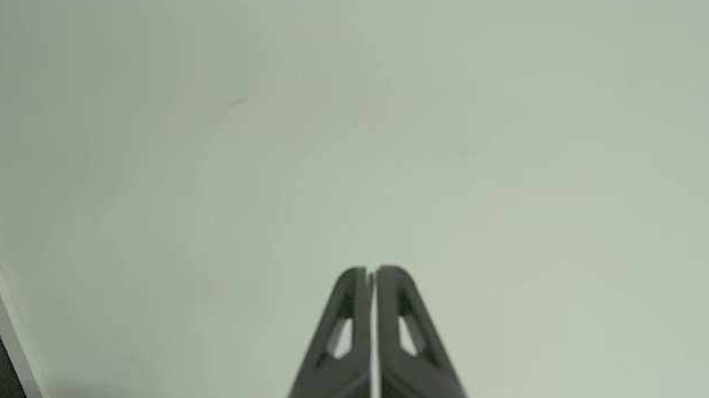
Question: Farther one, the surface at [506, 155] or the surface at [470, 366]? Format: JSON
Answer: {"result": "surface at [470, 366]"}

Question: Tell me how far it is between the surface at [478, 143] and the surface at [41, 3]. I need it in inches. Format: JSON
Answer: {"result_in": 17.6}

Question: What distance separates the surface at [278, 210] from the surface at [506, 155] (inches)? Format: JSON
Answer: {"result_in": 10.0}

